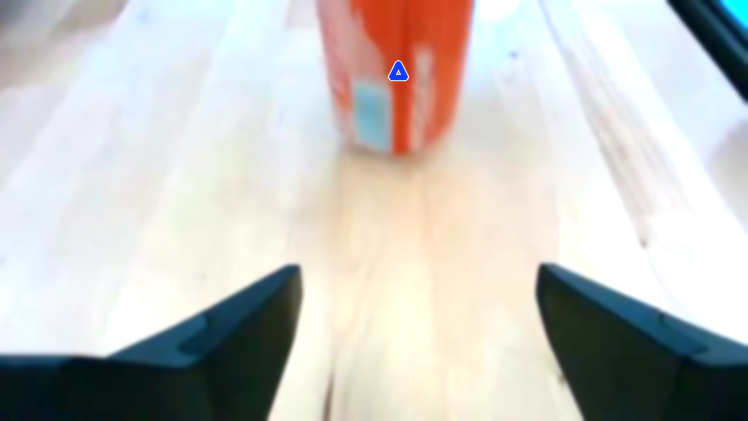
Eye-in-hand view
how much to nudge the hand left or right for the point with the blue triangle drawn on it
0.002 meters to the left
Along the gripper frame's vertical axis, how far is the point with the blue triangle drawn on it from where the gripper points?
0.058 meters up
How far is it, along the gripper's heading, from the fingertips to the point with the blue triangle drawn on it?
0.073 meters
